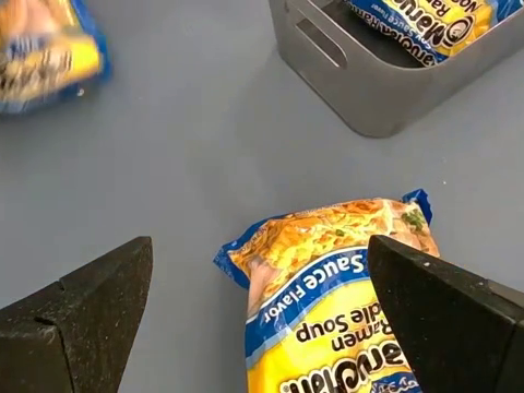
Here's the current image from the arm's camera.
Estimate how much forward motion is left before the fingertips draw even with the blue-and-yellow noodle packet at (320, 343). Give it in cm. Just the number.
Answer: 4.0
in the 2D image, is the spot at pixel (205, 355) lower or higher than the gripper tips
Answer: lower
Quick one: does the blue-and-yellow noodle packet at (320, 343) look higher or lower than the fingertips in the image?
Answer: lower
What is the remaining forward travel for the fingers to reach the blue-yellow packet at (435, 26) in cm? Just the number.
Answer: 16.9
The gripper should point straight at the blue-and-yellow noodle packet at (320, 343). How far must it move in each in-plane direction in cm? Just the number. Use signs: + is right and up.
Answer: (3.1, -7.1)
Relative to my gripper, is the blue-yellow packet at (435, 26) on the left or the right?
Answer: right
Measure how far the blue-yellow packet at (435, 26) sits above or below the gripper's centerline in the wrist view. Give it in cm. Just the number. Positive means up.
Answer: 7.9
